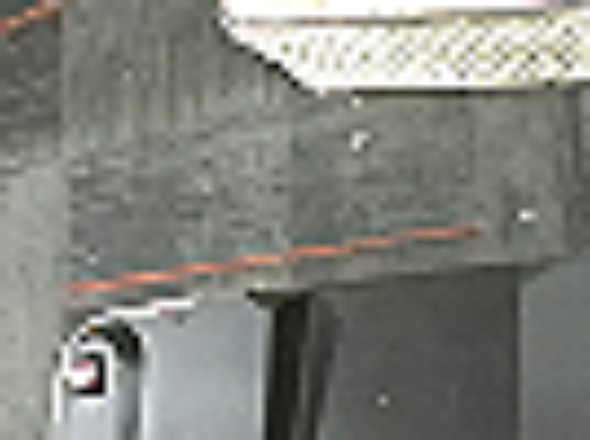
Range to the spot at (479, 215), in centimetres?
78.9 centimetres
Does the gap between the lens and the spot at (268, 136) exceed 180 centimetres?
Nope
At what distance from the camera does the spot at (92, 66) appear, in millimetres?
1150 millimetres
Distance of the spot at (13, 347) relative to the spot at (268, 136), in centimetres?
51.4 centimetres
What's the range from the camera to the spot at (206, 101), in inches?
40.0 inches
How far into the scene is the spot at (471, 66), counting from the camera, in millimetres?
762 millimetres
